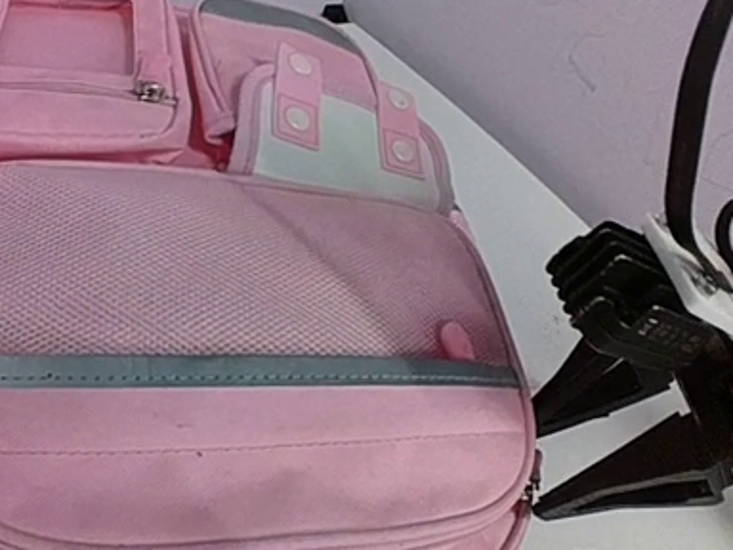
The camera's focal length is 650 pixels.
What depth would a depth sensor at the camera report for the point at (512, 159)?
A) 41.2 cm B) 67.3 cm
B)
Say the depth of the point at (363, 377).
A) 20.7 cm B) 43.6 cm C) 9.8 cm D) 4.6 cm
A)
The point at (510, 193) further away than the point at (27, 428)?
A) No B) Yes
B)
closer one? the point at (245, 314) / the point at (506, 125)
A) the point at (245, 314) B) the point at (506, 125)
A)
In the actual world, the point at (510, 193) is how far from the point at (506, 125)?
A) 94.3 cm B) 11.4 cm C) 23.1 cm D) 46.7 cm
B)
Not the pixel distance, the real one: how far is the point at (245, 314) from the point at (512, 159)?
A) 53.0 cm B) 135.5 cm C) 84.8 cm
A)
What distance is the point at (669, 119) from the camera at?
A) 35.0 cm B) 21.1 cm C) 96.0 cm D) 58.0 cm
D)
